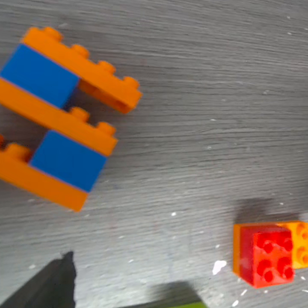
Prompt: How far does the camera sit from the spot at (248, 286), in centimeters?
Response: 21.7 cm

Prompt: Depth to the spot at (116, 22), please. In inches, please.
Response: 7.6 in

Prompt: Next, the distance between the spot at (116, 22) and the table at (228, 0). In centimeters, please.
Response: 9.5 cm

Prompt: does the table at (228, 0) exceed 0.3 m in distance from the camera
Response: No

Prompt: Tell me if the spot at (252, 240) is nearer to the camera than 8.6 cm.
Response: No

